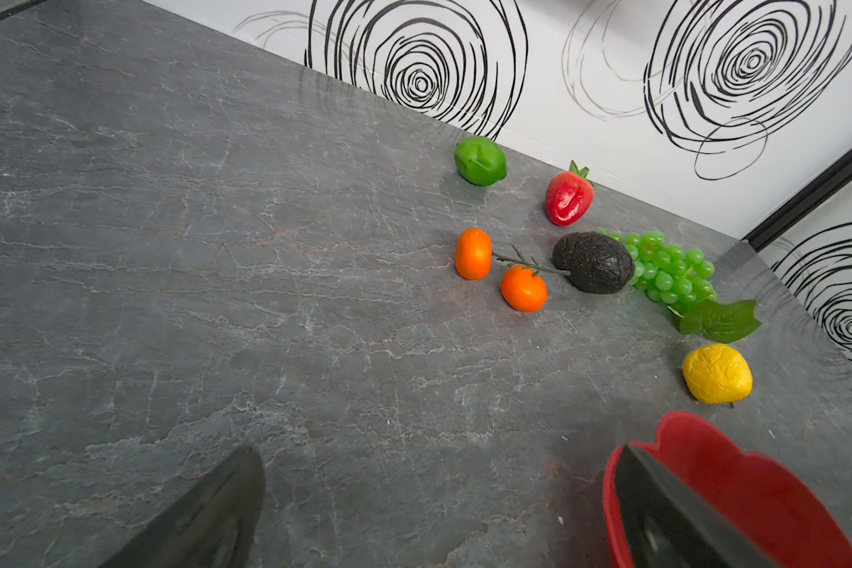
Q1. If the dark fruit at pixel <599, 262> slid straight toward the gripper, which way would it move across this image, right or left?
A1. Left.

Q2. Which way does the small lemon at pixel <716, 369> travel if it's shoved outward, away from the photo's middle, left or right?
A2. Right.

Q3. After spinning the image half a turn, is the dark fruit at pixel <599, 262> on the left-hand side?
A3. Yes.

Q4. If the left and right halves of the photo were swapped, would the small lemon at pixel <716, 369> end up in the left half?
A4. Yes.

